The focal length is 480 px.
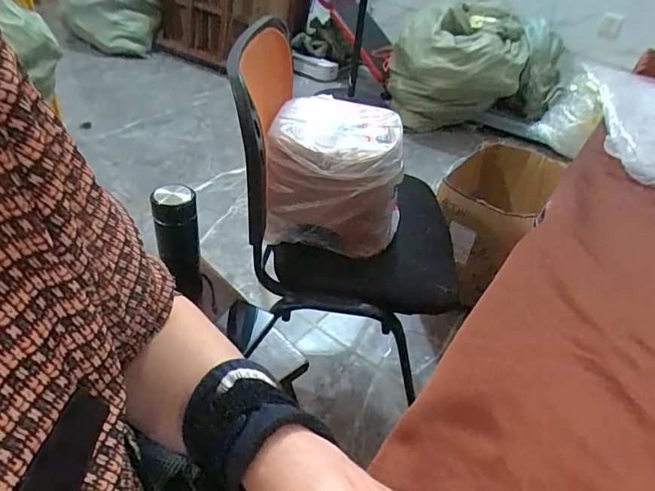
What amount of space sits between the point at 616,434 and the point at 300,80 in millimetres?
2684

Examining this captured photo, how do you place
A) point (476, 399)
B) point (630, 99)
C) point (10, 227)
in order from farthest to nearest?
point (630, 99), point (476, 399), point (10, 227)

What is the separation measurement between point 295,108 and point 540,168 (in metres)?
0.933

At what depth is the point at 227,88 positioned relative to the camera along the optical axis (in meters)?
2.462

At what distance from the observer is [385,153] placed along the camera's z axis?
84.5cm

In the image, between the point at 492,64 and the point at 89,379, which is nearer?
the point at 89,379

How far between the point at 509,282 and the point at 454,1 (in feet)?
4.765

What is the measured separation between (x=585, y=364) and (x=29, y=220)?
36.3 cm

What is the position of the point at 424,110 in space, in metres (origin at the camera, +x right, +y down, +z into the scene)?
(0.430, -0.601, 2.132)

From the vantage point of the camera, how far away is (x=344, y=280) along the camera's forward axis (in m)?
1.003

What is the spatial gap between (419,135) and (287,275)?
5.003 feet

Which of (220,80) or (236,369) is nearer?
(236,369)

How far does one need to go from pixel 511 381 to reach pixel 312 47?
2.602 m

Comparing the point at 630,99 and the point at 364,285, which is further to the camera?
the point at 364,285

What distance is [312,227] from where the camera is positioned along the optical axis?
91.6cm

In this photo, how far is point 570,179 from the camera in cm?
56.9

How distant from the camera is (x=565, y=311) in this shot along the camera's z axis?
0.385 meters

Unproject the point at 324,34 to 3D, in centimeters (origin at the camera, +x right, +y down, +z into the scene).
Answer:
(-1.8, -111.6, 253.6)

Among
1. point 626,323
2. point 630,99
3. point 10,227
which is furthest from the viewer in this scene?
point 630,99

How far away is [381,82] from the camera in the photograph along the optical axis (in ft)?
7.859

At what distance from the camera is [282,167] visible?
874 millimetres

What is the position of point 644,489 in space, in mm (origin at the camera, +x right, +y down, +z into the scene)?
(191, 147, 290)

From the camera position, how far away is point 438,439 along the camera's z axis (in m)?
0.299
